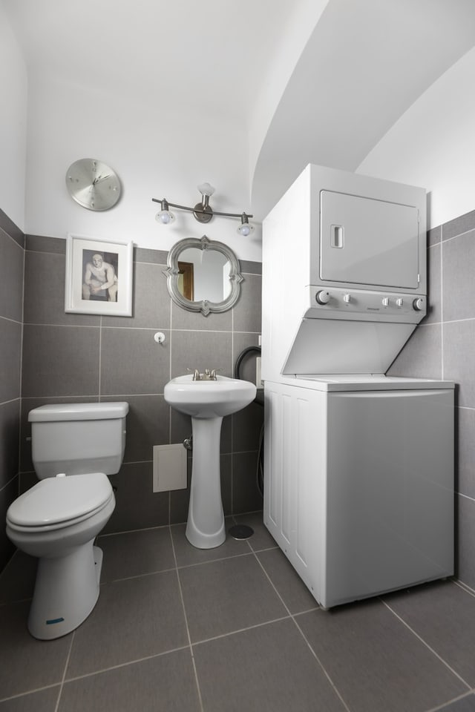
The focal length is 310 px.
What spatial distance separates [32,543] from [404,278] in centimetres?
188

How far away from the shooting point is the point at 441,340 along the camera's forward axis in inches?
59.2

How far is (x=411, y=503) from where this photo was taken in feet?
4.36

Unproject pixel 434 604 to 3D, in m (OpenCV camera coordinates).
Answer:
(0.81, 1.02, 1.28)

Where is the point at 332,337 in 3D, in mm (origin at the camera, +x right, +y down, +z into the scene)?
(470, -94, 1534)

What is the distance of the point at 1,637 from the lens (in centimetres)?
111

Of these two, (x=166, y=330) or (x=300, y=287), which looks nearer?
(x=300, y=287)

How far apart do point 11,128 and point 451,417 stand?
2508 millimetres

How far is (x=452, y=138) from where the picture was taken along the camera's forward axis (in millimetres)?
1454

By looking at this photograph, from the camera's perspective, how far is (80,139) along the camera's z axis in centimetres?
176

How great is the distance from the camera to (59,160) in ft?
5.67

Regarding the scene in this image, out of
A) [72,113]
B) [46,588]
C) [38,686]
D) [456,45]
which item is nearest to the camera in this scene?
[38,686]

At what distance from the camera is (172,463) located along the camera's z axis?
1.90 m

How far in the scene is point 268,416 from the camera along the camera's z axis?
179cm

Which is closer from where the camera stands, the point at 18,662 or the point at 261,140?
the point at 18,662

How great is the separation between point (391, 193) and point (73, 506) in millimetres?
1913

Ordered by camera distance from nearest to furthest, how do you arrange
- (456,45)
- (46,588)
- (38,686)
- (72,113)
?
(38,686) → (46,588) → (456,45) → (72,113)

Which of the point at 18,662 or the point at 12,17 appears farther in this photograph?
the point at 12,17

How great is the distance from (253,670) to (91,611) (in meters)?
0.68

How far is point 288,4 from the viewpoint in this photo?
1.37 m

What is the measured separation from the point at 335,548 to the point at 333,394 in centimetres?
60

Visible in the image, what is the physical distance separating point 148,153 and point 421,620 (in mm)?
2674

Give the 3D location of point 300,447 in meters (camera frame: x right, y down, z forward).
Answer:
(0.29, 0.41, 1.39)
